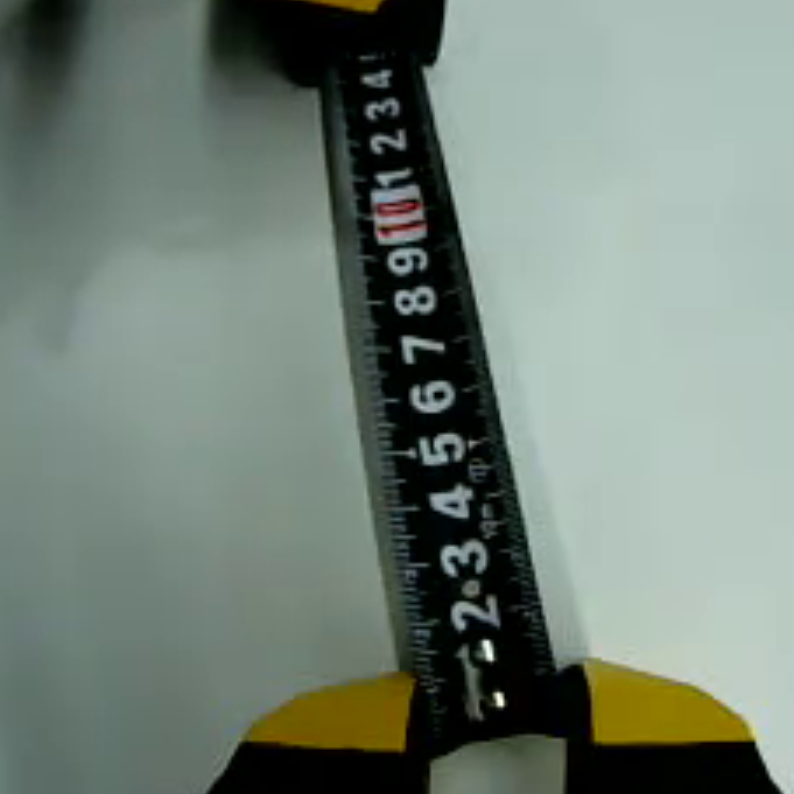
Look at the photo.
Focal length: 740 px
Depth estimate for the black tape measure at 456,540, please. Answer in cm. It's roughly 11.4 centimetres from the lens.
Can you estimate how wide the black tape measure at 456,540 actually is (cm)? About 2.4 centimetres, judging by the image.
